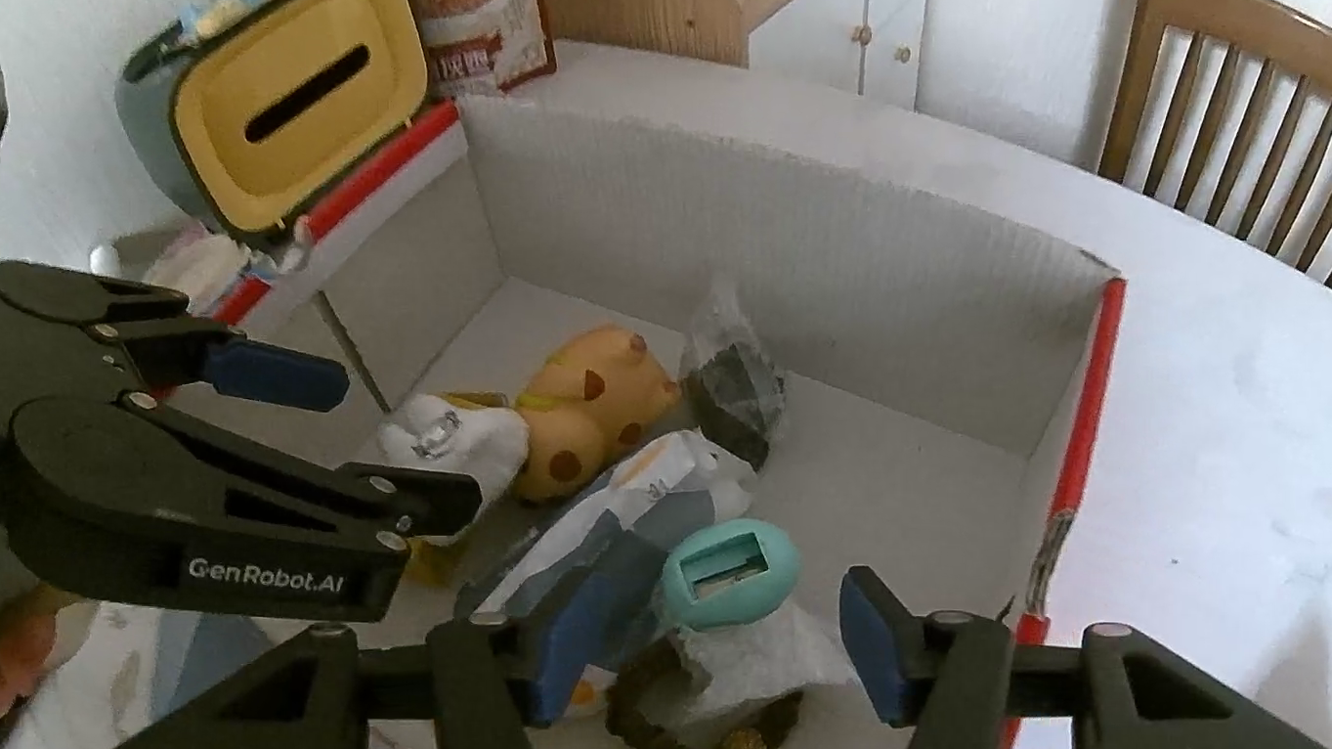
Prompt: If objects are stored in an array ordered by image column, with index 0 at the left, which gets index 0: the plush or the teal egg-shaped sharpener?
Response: the plush

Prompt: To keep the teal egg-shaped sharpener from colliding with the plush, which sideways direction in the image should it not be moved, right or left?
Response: left

